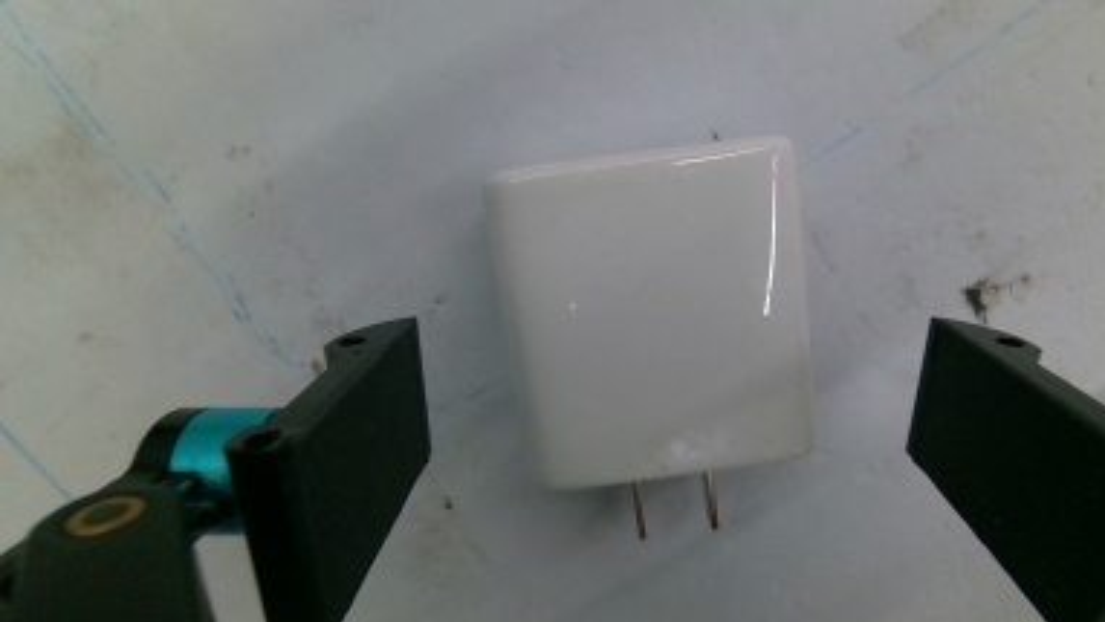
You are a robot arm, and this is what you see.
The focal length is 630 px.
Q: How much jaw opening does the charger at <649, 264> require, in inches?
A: 1.6 inches
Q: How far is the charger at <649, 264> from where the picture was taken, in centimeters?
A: 8.7 centimeters
